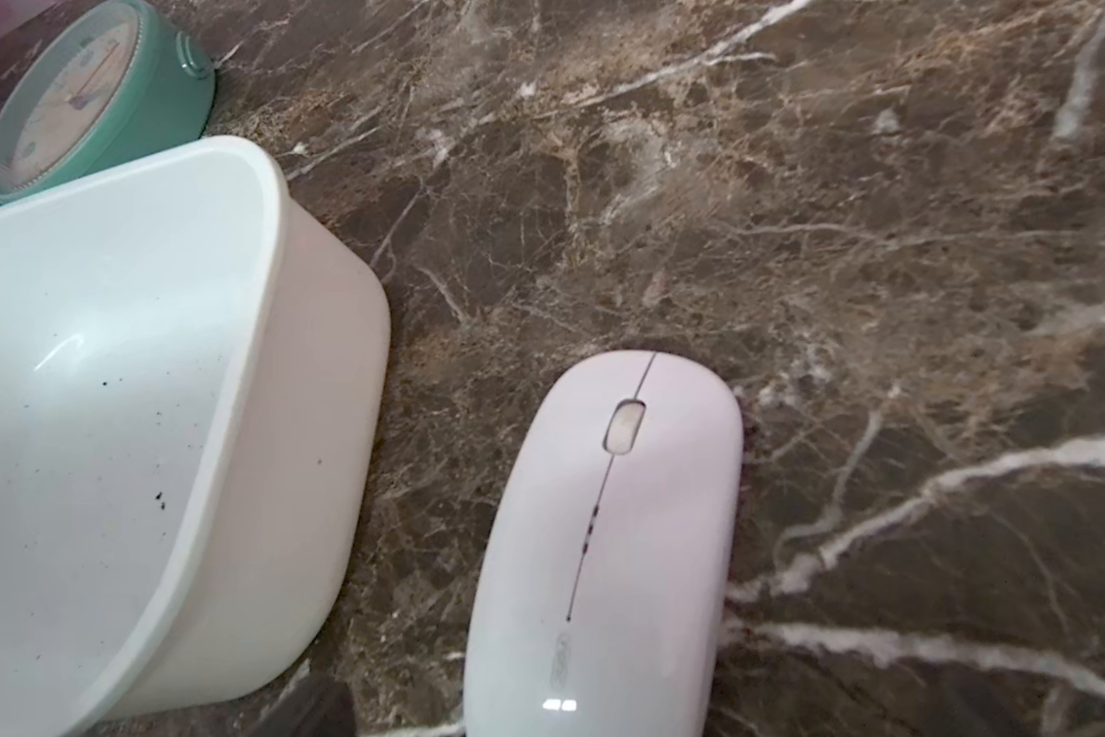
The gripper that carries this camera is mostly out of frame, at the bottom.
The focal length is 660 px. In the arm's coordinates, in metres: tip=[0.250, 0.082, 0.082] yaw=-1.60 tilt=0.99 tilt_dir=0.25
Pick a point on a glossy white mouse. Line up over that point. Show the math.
Glossy white mouse: pixel (591, 648)
Where the gripper would land: (749, 711)
Offset right in the picture ≈ -0.026 m
Offset up in the picture ≈ 0.011 m
Picture right, in the arm's axes = (cos(yaw), sin(yaw)) = (cos(-1.60), sin(-1.60)) = (-0.029, -1.000)
Picture up, in the arm's axes = (-sin(yaw), cos(yaw)) = (1.000, -0.029)
Move = offset right · picture right + offset up · picture up = -0.026 · (-0.029, -1.000) + 0.011 · (1.000, -0.029) = (0.012, 0.026) m
Target = tip + move = (0.250, 0.082) + (0.012, 0.026) = (0.262, 0.108) m
Distance to move = √(0.012² + 0.026²) = 0.029 m
Lined up to begin with (within 0.02 m)? 0.029 ≥ 0.02, so no
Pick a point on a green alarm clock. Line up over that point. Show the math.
Green alarm clock: pixel (110, 100)
Where the gripper would land: (749, 711)
Offset right in the picture ≈ -0.287 m
Offset up in the picture ≈ 0.246 m
Picture right, in the arm's axes = (cos(yaw), sin(yaw)) = (cos(-1.60), sin(-1.60)) = (-0.029, -1.000)
Picture up, in the arm's axes = (-sin(yaw), cos(yaw)) = (1.000, -0.029)
Move = offset right · picture right + offset up · picture up = -0.287 · (-0.029, -1.000) + 0.246 · (1.000, -0.029) = (0.254, 0.280) m
Target = tip + move = (0.250, 0.082) + (0.254, 0.280) = (0.504, 0.362) m
Distance to move = √(0.254² + 0.280²) = 0.378 m
Lined up to begin with (within 0.02 m)? 0.378 ≥ 0.02, so no
